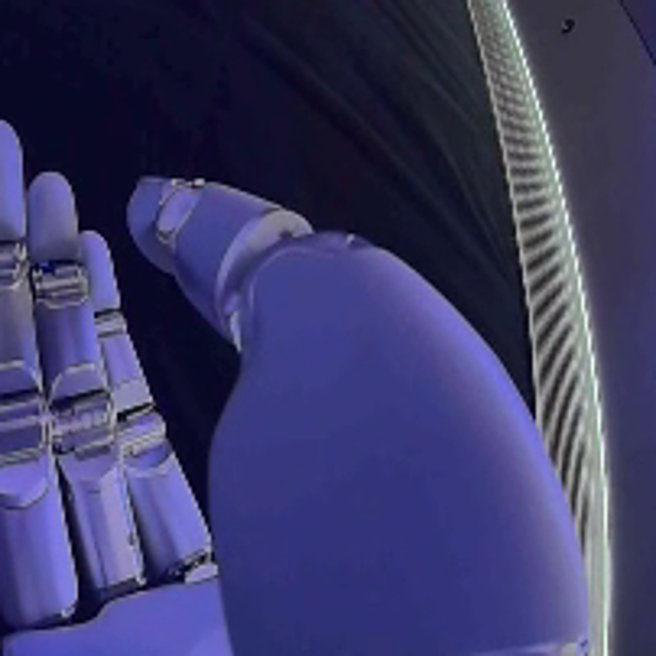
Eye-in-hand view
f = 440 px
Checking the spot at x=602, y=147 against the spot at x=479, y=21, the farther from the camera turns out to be the spot at x=479, y=21.
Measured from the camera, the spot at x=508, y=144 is 2.21 m away.
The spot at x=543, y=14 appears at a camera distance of 2.07 m.
